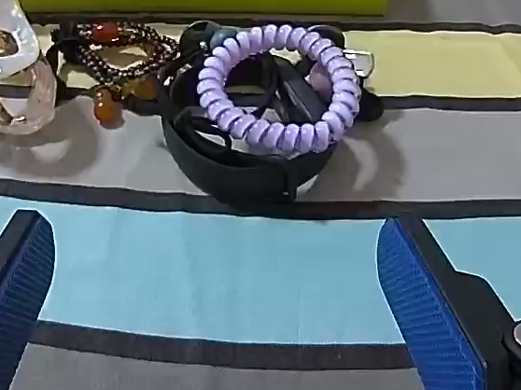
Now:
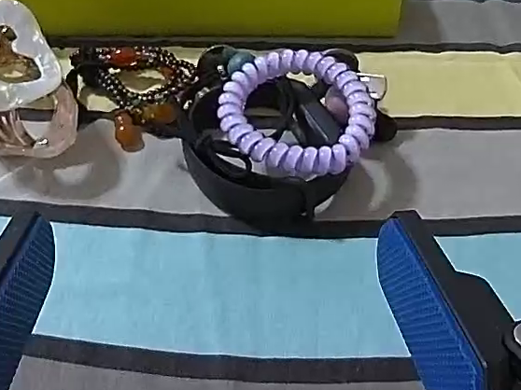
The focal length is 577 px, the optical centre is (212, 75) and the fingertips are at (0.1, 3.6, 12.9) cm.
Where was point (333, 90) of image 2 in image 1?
[318, 67]
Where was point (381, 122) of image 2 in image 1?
[367, 100]
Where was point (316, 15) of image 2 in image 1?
out of view
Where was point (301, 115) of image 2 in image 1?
[284, 92]
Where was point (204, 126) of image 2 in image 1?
[185, 103]
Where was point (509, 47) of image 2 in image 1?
[501, 27]
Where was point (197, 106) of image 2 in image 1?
[178, 83]
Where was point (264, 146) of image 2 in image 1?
[245, 123]
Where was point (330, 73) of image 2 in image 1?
[315, 49]
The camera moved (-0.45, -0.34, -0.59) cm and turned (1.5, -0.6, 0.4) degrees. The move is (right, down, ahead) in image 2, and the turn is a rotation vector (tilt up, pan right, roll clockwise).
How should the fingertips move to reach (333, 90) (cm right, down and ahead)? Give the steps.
In image 1: (318, 67)
Lens distortion: small
Without the rotation = (318, 67) rotated by (-1.5, 0.6, -0.4) degrees = (324, 81)
Shift in x = 324 - 333 = -9 px, too small to triangulate
Depth ≈ 20.7 cm
Right of the camera = (x - centre x) · depth / focal length = (333 - 212) · 20.7 / 577 = 4.3 cm
Down from the camera = (y - centre y) · depth / focal length = (90 - 75) · 20.7 / 577 = 0.5 cm
From the fingertips = (right, down, depth) - fingertips = (4.3, 0.5, 20.7) - (0.1, 3.6, 12.9) = (4.2, -3.1, 7.8) cm
Is that point where the fingertips would close? no
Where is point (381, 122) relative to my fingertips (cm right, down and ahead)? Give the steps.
In image 1: (367, 100)
Lens distortion: small
Without the rotation = (367, 100) rotated by (-1.5, 0.6, -0.4) degrees = (374, 114)
Shift in y = 114 - 122 = -8 px, too small to triangulate
Depth ≈ 21.6 cm
Right of the camera ≈ 6.6 cm
Down from the camera ≈ 1.8 cm
From the fingertips = (right, down, depth) - fingertips = (6.6, 1.8, 21.6) - (0.1, 3.6, 12.9) = (6.5, -1.8, 8.7) cm
Is that point where the fingertips would close? no
